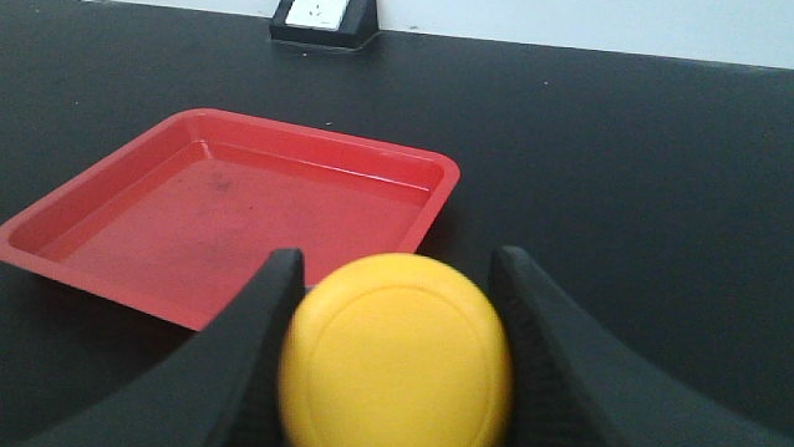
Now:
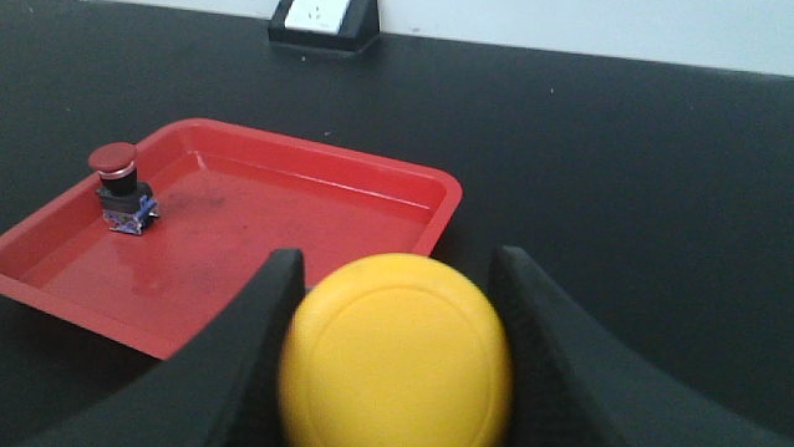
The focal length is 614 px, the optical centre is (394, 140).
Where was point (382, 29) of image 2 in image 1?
[381, 26]
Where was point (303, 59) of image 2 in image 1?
[304, 55]
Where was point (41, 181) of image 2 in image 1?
[52, 168]
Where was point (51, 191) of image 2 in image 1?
[62, 177]
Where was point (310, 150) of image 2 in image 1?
[313, 136]
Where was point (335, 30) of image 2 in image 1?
[335, 27]
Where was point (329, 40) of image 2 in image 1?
[329, 37]
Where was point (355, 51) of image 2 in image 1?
[355, 48]
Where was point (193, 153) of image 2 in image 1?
[199, 142]
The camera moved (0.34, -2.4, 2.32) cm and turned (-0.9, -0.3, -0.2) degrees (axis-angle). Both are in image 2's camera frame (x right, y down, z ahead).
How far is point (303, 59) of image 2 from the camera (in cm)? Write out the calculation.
Match in image 1: (304, 55)
Lens distortion: small
Without the rotation = (304, 55) rotated by (0.9, 0.3, 0.2) degrees = (307, 45)
Parallax in y = 45 - 59 = -14 px
Pixels from centre = 45 - 140 = -95 px
Depth = (focal length * move down - pixels from centre * move ahead) / parallax = (614 * (-2.4) - (-95) * 2.32) / (-14) = (-1473.6 - (-220.4)) / (-14) = -1253.2 / (-14) = 89.5 cm
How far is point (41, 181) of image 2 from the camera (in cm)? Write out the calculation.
Match in image 1: (52, 168)
Lens distortion: small
Without the rotation = (52, 168) rotated by (0.9, 0.3, 0.2) degrees = (56, 157)
Parallax in y = 157 - 181 = -24 px
Pixels from centre = 157 - 140 = 17 px
Depth = (focal length * move down - pixels from centre * move ahead) / parallax = (614 * (-2.4) - 17 * 2.32) / (-24) = (-1473.6 - 39.44) / (-24) = -1513.04 / (-24) = 63.0 cm
